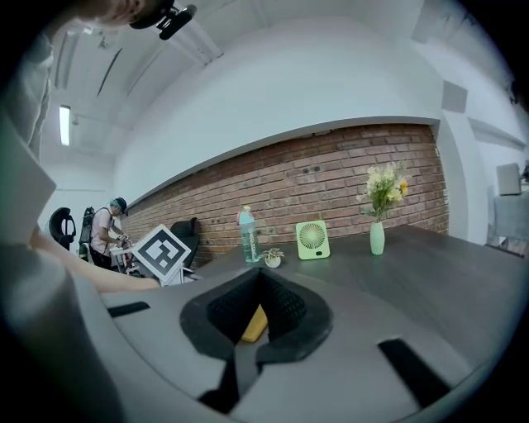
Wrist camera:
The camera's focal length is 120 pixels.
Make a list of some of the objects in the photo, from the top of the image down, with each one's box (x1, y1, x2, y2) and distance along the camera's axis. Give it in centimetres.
- clear water bottle: [238, 206, 260, 263], 57.1 cm
- black office chair: [170, 217, 199, 273], 91.3 cm
- green square fan: [296, 221, 330, 259], 51.6 cm
- small white plant pot: [264, 257, 281, 269], 46.8 cm

